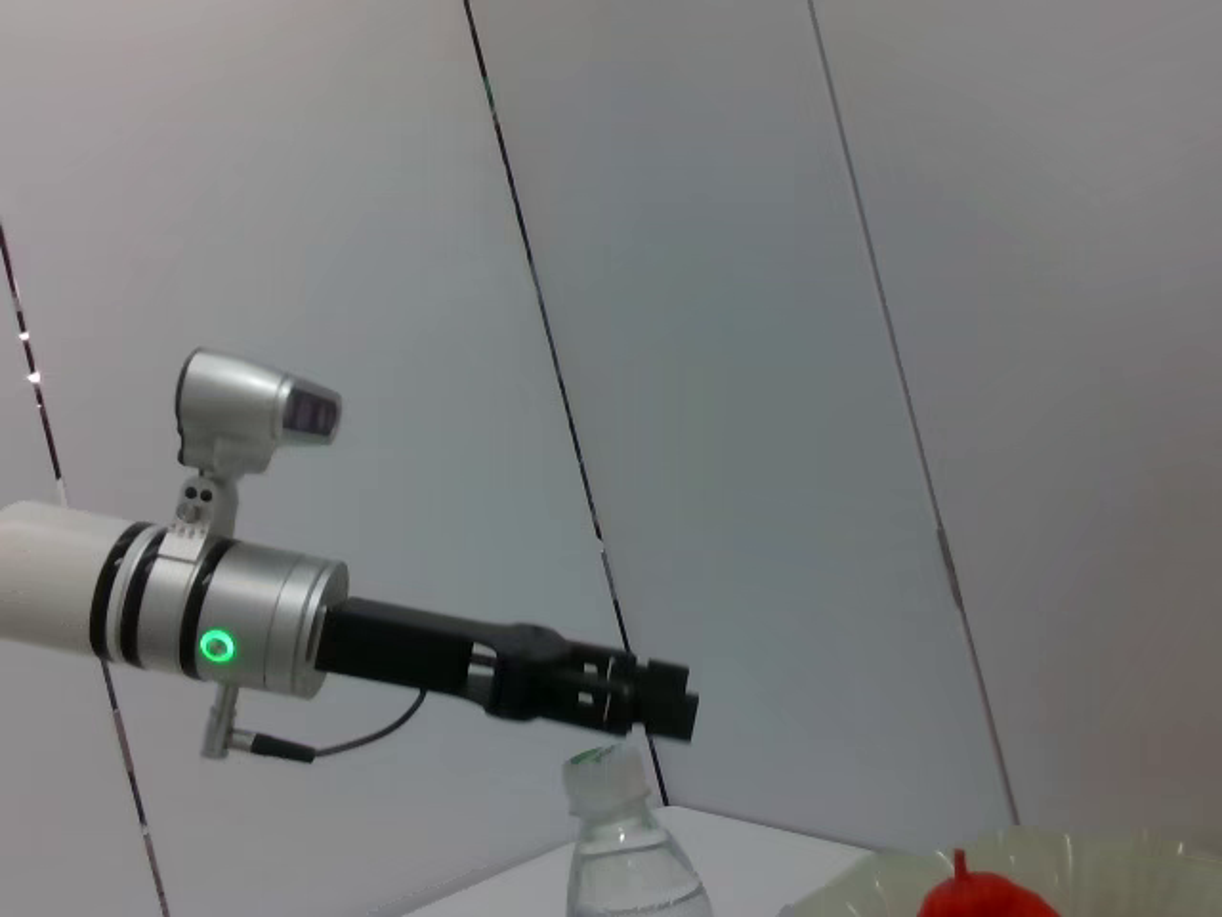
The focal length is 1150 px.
<question>Jaw opening for the white cap at pixel (604,778)?
[a] 0.068 metres [b] 0.046 metres [c] 0.031 metres</question>
<answer>c</answer>
<question>From the camera, how far is the white cap at pixel (604,778)?
[a] 0.449 metres [b] 0.961 metres</question>
<answer>a</answer>
<question>Looking at this photo, what's the depth of the bottle at pixel (631,868)?
[a] 0.819 metres [b] 0.451 metres [c] 1.488 metres</question>
<answer>b</answer>
